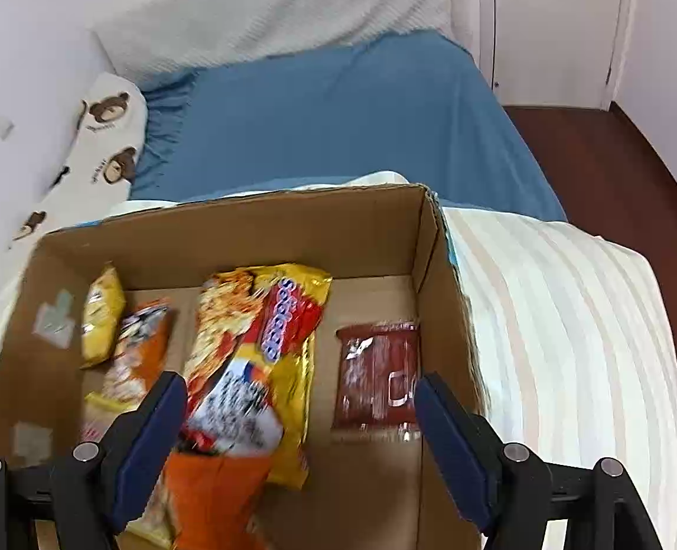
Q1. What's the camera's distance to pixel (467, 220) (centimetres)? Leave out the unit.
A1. 36.5

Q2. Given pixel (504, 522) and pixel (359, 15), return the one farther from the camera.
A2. pixel (359, 15)

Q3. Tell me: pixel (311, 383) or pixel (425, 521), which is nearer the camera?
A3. pixel (425, 521)

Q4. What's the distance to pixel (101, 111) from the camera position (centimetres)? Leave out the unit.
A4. 104.9

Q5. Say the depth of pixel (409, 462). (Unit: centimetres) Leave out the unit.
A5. 22.8

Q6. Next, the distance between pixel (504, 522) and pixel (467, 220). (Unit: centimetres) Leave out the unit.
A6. 34.5

